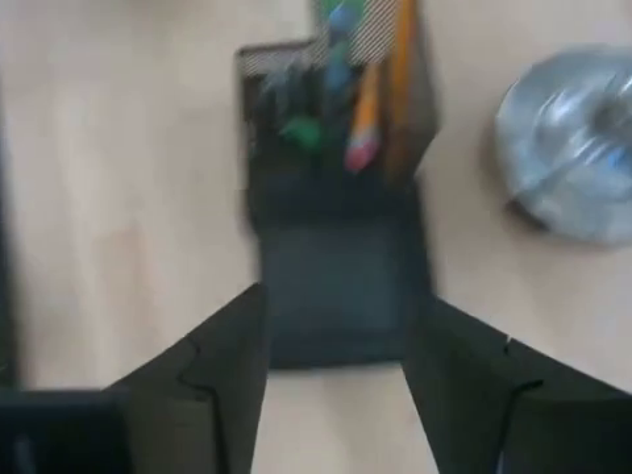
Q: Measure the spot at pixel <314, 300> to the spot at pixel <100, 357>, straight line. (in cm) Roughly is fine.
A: About 15 centimeters.
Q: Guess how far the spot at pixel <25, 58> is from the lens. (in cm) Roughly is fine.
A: About 33 centimeters.
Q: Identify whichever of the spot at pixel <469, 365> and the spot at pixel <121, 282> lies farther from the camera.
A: The spot at pixel <121, 282>.
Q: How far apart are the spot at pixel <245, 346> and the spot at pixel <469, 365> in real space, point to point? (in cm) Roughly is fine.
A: About 4 centimeters.
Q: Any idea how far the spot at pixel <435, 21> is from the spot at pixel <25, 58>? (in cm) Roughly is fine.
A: About 32 centimeters.
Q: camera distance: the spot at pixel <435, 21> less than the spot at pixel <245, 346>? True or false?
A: False.
